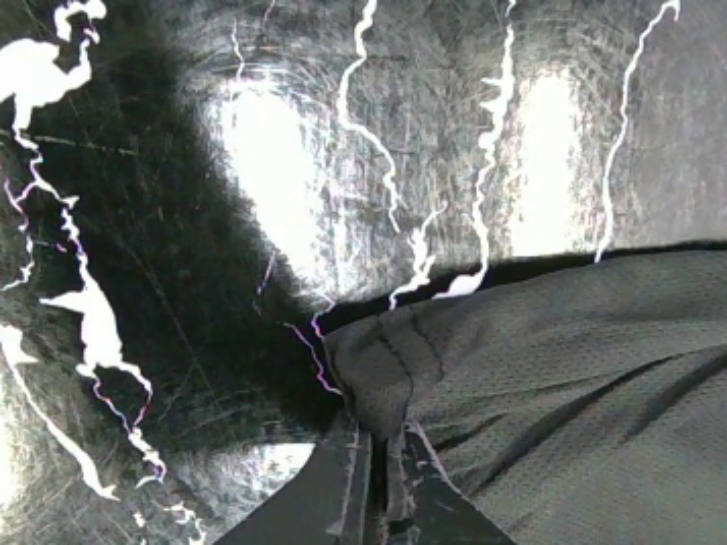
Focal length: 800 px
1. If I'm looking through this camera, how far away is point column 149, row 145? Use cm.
12.2
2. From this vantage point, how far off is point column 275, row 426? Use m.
0.146
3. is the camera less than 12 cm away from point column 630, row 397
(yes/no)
no
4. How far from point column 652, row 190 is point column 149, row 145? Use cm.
9.5
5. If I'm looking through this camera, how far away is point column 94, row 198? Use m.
0.122
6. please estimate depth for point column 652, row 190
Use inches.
6.1
